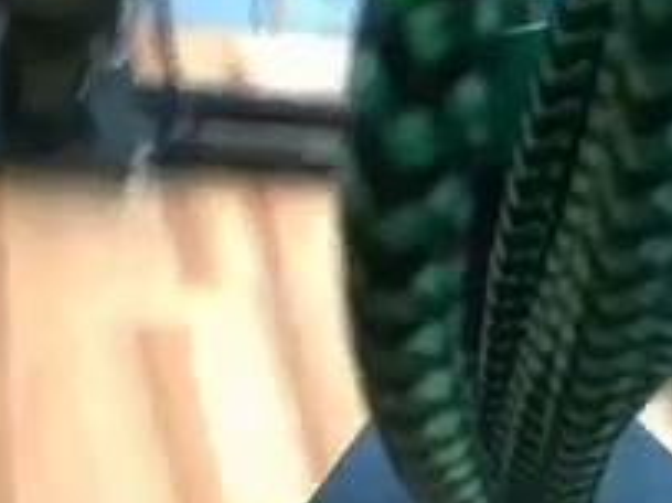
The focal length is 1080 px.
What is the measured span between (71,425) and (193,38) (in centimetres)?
37.6

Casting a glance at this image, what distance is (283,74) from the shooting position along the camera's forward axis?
785mm

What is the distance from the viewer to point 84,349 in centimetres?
54.0

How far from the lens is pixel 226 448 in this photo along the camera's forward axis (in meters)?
0.517

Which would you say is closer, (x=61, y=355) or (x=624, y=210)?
(x=624, y=210)

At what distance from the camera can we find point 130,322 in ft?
1.848

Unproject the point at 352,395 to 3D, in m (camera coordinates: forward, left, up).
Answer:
(0.566, -0.010, -0.076)

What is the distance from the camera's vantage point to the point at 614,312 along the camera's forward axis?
63 mm

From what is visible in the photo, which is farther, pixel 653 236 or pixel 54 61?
pixel 54 61

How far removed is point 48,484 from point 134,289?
0.136 metres

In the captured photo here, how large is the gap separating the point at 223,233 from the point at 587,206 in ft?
1.919

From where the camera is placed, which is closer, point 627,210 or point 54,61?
point 627,210

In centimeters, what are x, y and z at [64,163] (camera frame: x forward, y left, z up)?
(63.1, 15.7, 5.1)

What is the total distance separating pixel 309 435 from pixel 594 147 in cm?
48.8

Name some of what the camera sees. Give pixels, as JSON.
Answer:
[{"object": "green braided cable", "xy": [597, 1]}]

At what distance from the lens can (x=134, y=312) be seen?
56.8 centimetres

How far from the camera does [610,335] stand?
0.064 metres

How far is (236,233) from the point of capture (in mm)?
642
